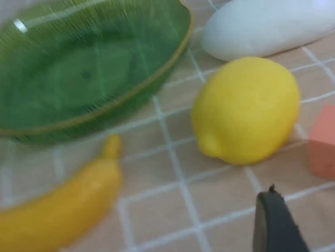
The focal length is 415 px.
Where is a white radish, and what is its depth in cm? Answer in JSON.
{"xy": [272, 18], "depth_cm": 35.3}
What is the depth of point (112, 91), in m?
0.410
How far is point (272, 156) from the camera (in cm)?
29.4
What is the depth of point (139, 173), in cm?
32.0
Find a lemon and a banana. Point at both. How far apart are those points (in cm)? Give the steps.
Lemon: pixel (247, 109), depth ≈ 25.8 cm
Banana: pixel (21, 220), depth ≈ 28.0 cm
Offset across the image ≈ 16.4 cm
Depth offset = 28.0 − 25.8 = 2.2 cm
Total distance = √(offset across the image² + depth offset²) = √(16.4² + 2.2²) = 16.5 cm
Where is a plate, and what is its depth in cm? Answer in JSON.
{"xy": [71, 63], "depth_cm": 47.0}
